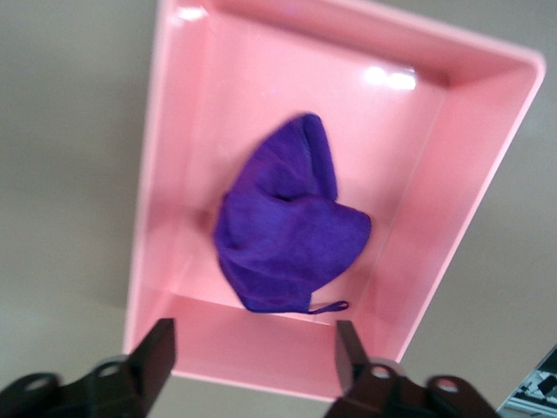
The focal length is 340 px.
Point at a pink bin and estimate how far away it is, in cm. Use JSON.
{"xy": [148, 175], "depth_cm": 23.7}
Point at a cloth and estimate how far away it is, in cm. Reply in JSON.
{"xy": [284, 230], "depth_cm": 30.0}
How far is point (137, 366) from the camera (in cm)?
11.6
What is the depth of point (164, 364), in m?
0.141
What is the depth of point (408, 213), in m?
0.338
